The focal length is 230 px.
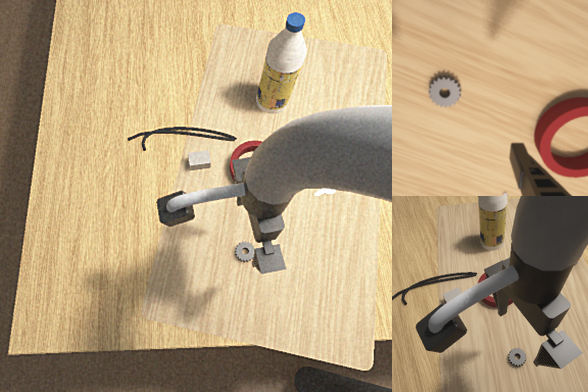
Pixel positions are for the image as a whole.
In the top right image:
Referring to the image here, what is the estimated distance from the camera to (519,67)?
0.264 meters

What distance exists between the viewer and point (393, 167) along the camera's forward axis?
11.92 inches

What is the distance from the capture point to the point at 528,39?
25.2 centimetres

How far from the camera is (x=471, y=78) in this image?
26.3 centimetres

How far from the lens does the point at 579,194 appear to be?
35.8 centimetres

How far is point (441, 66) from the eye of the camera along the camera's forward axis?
0.826 ft

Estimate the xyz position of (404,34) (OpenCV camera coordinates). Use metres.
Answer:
(-0.091, -0.068, 0.231)

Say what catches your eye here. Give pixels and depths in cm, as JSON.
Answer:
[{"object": "gear", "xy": [444, 97], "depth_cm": 25.8}]

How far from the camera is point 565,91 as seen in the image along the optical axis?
0.932ft

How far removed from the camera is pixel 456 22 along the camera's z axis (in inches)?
9.21

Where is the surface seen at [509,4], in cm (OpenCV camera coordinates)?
(2.0, -9.6, 23.4)

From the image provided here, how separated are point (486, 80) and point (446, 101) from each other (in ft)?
0.172
